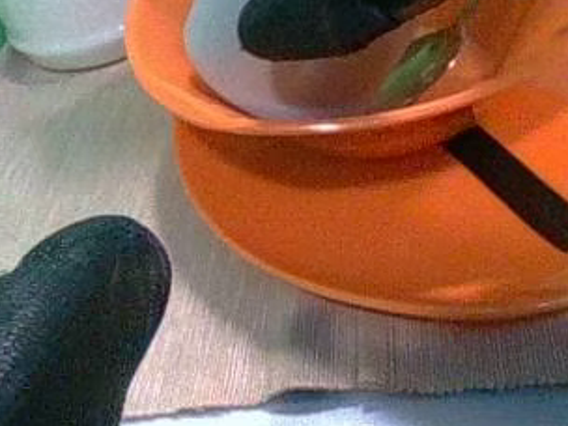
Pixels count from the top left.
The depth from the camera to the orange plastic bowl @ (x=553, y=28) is 10 inches.
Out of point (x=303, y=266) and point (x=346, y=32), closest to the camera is point (x=346, y=32).
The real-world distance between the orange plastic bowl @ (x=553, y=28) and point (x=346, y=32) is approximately 3 inches.
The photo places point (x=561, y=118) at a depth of 11 inches.
